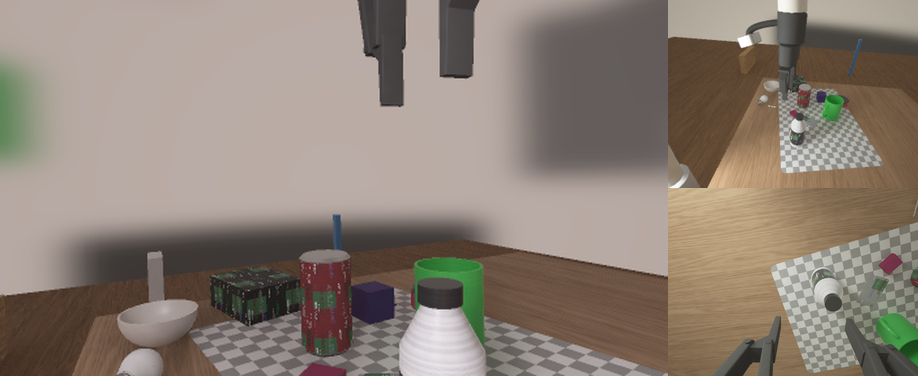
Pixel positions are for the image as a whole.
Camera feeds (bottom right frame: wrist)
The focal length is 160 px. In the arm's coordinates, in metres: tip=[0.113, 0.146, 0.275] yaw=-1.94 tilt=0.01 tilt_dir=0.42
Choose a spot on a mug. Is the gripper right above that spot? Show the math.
Mug: at (902, 335)
Spot straight below the gripper: (805, 262)
Gap right in the image ≈ 0.230 m
Gap up in the image ≈ -0.145 m
Image right, in the arm's axes = (cos(yaw), sin(yaw)) = (cos(-1.94), sin(-1.94)) = (-0.361, -0.933)
Image up, in the arm's axes = (-sin(yaw), cos(yaw)) = (0.933, -0.361)
Move = gap right · image right + gap up · image up = 0.230 · (-0.361, -0.933) + (-0.145) · (0.933, -0.361) = (-0.218, -0.162) m
Goal = tip + move = (0.113, 0.146) + (-0.218, -0.162) = (-0.105, -0.016) m
Length of the move = √((-0.218)² + (-0.162)²) = 0.272 m
Lined up (within 0.02 m)? 0.272 ≥ 0.02, so no
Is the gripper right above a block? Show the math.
Block: at (891, 263)
Spot straight below the gripper: (805, 262)
Gap right in the image ≈ 0.205 m
Gap up in the image ≈ 0.008 m
Image right, in the arm's axes = (cos(yaw), sin(yaw)) = (cos(-1.94), sin(-1.94)) = (-0.361, -0.933)
Image up, in the arm's axes = (-sin(yaw), cos(yaw)) = (0.933, -0.361)
Move = gap right · image right + gap up · image up = 0.205 · (-0.361, -0.933) + 0.008 · (0.933, -0.361) = (-0.067, -0.194) m
Goal = tip + move = (0.113, 0.146) + (-0.067, -0.194) = (0.046, -0.048) m
Length of the move = √((-0.067)² + (-0.194)²) = 0.205 m
Lined up (within 0.02 m)? 0.205 ≥ 0.02, so no
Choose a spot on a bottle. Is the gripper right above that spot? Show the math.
Bottle: at (827, 289)
Spot straight below the gripper: (805, 262)
Gap right in the image ≈ 0.039 m
Gap up in the image ≈ -0.021 m
Image right, in the arm's axes = (cos(yaw), sin(yaw)) = (cos(-1.94), sin(-1.94)) = (-0.361, -0.933)
Image up, in the arm's axes = (-sin(yaw), cos(yaw)) = (0.933, -0.361)
Move = gap right · image right + gap up · image up = 0.039 · (-0.361, -0.933) + (-0.021) · (0.933, -0.361) = (-0.034, -0.029) m
Goal = tip + move = (0.113, 0.146) + (-0.034, -0.029) = (0.079, 0.117) m
Length of the move = √((-0.034)² + (-0.029)²) = 0.045 m
Lined up (within 0.02 m)? 0.045 ≥ 0.02, so no
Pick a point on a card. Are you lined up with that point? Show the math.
Card: at (872, 290)
Spot straight below the gripper: (805, 262)
Gap right in the image ≈ 0.182 m
Gap up in the image ≈ -0.069 m
Image right, in the arm's axes = (cos(yaw), sin(yaw)) = (cos(-1.94), sin(-1.94)) = (-0.361, -0.933)
Image up, in the arm's axes = (-sin(yaw), cos(yaw)) = (0.933, -0.361)
Move = gap right · image right + gap up · image up = 0.182 · (-0.361, -0.933) + (-0.069) · (0.933, -0.361) = (-0.130, -0.145) m
Goal = tip + move = (0.113, 0.146) + (-0.130, -0.145) = (-0.017, 0.001) m
Length of the move = √((-0.130)² + (-0.145)²) = 0.195 m
Lined up (within 0.02 m)? 0.195 ≥ 0.02, so no
